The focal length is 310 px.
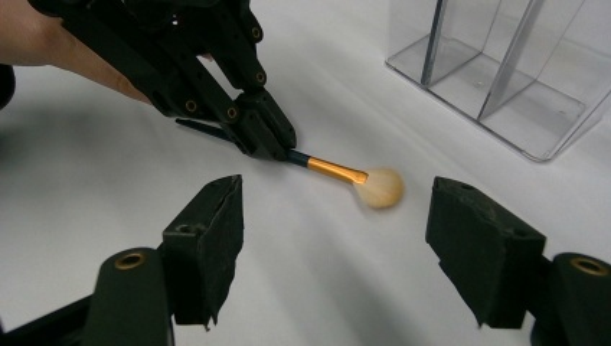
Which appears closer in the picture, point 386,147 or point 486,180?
point 486,180

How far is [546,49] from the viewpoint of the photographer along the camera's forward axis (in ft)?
0.46

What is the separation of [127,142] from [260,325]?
16.7 centimetres

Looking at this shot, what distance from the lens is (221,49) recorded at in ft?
0.53

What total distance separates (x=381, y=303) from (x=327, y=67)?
174 mm

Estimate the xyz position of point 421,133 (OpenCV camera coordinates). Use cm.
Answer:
(7.2, -2.4, 19.2)

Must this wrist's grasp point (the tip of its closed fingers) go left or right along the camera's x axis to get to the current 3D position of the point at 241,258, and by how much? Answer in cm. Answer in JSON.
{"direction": "left", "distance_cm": 4.2}

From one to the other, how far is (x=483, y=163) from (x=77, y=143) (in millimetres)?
281

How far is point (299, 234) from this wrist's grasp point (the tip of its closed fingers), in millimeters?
61

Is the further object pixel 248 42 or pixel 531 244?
pixel 248 42

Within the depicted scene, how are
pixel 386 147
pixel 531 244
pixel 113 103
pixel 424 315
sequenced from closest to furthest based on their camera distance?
pixel 531 244
pixel 424 315
pixel 386 147
pixel 113 103

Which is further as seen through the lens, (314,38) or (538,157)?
(314,38)

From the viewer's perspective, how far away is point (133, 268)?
0.205 ft

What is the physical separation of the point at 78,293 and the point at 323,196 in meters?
0.14

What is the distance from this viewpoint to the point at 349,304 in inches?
5.63

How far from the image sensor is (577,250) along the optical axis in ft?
0.47

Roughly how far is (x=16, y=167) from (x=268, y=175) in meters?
0.20

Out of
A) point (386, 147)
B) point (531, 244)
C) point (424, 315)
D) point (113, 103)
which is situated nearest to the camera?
point (531, 244)

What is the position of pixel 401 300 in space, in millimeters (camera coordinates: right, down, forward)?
(43, 58, 141)

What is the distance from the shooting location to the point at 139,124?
0.781ft

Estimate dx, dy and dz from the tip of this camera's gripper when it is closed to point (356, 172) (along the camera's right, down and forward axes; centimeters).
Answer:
(2.0, -0.7, 6.4)

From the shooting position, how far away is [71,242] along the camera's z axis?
0.19 metres

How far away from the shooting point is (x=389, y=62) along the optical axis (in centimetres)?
23.1

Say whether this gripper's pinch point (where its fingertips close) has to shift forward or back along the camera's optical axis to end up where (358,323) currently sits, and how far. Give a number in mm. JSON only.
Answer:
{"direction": "forward", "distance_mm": 25}

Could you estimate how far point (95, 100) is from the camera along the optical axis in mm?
265

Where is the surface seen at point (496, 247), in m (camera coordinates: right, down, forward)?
(0.042, 0.016, 0.069)

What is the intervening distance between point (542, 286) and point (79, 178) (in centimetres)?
25.6
